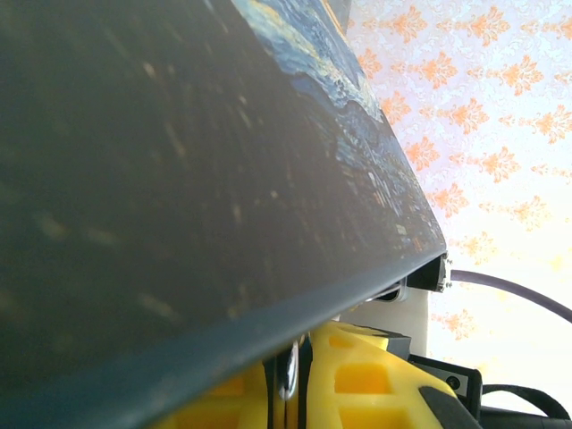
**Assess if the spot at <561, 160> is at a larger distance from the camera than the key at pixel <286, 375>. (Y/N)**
Y

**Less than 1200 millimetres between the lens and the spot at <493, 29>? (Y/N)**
Y

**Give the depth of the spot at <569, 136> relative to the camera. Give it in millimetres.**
Measured from the camera, the spot at <569, 136> is 537 millimetres away.

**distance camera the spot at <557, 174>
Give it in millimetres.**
From the lens, the spot at <557, 174> is about 547 millimetres away.

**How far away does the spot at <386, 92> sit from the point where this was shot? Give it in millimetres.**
The spot at <386, 92> is at a depth of 623 millimetres.

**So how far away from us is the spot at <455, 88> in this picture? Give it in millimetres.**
Seen from the camera, the spot at <455, 88> lies at a depth of 585 millimetres.

